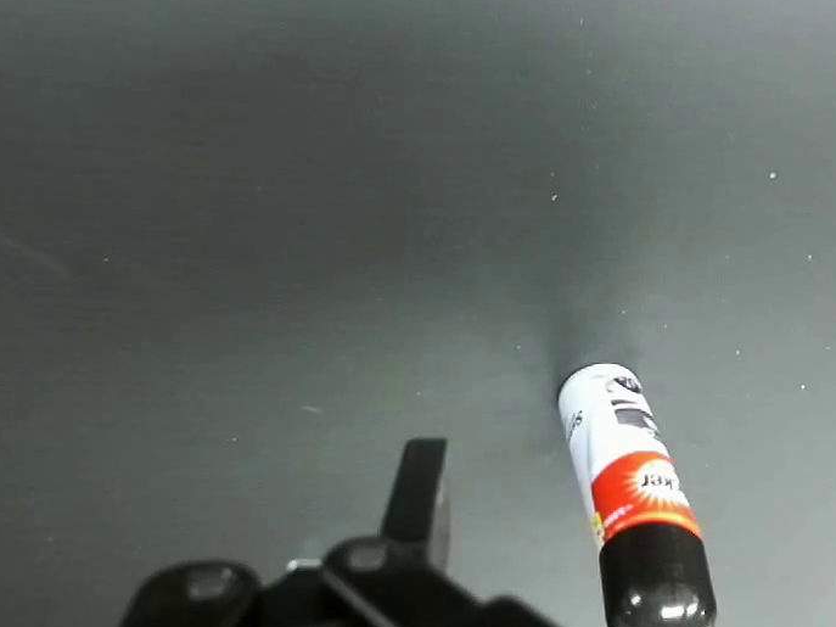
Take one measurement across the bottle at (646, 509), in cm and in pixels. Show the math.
Real span: about 4.9 cm
Endpoints: (591, 522), (688, 500)
Span in pixels = sqrt((688 - 591)^2 + (522 - 500)^2) = 99 px
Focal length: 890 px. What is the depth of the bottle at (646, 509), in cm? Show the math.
Depth = focal length * real span / span in pixels = 890 * 4.9 / 99 = 44.1 cm
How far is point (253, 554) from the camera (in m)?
0.597
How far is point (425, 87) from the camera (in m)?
0.439
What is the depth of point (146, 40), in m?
0.411
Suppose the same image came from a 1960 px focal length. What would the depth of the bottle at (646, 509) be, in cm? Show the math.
Depth = focal length * real span / span in pixels = 1960 * 4.9 / 99 = 97.0 cm
